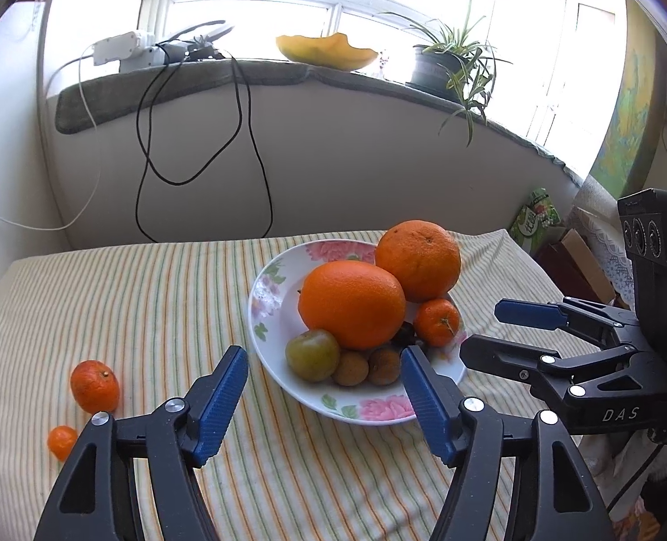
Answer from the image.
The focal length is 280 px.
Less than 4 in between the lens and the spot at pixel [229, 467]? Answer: No
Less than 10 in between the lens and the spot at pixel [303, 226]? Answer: No
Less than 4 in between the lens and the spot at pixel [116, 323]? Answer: No
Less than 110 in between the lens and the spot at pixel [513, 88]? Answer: Yes
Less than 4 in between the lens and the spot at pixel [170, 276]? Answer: No
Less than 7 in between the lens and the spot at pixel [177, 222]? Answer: No
